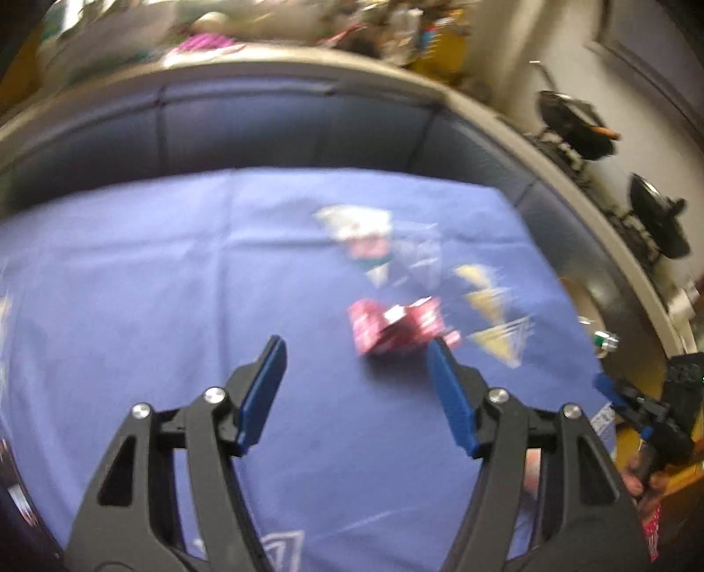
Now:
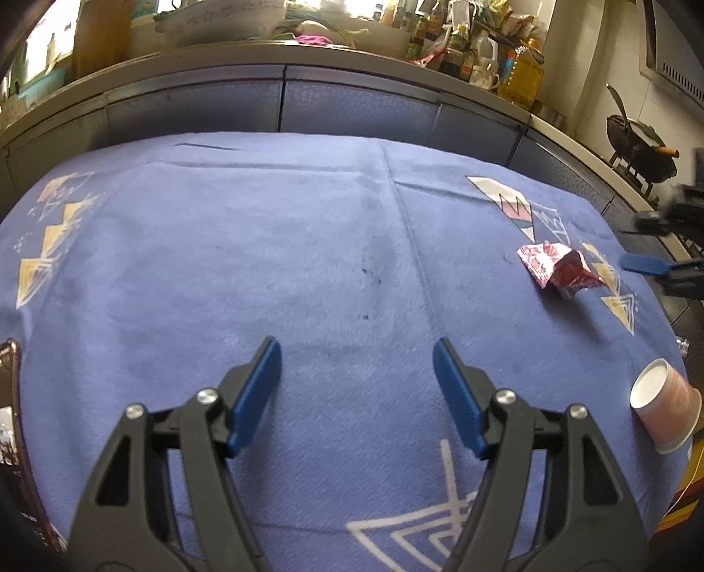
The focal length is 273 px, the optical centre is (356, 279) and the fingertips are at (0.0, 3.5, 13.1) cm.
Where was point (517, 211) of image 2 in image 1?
[367, 247]
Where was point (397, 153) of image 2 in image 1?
[243, 194]
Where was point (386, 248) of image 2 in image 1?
[197, 344]
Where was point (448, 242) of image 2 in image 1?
[257, 323]
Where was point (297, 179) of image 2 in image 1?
[138, 265]
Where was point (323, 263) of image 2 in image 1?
[150, 369]
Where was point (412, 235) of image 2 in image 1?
[219, 324]
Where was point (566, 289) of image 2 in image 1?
[402, 349]
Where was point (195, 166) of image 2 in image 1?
[70, 256]
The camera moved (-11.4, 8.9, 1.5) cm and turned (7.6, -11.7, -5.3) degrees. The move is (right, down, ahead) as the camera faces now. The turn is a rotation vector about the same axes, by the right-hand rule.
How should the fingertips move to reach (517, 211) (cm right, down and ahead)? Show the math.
Match in image 1: (367, 247)
Lens distortion: too large to triangulate
Estimated depth ≈ 27.3 cm
Right of the camera ≈ 18.8 cm
Down from the camera ≈ -8.0 cm
Offset = (right, down, depth) - fingertips = (18.8, -8.0, 27.3) - (0.0, 3.5, 13.1) = (18.8, -11.5, 14.2) cm
Between the fingers? no
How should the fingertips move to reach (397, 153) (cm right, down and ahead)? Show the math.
Match in image 1: (243, 194)
Lens distortion: too large to triangulate
Estimated depth ≈ 31.1 cm
Right of the camera ≈ 5.0 cm
Down from the camera ≈ -15.6 cm
Offset = (right, down, depth) - fingertips = (5.0, -15.6, 31.1) - (0.0, 3.5, 13.1) = (5.0, -19.1, 18.0) cm
Between the fingers? no
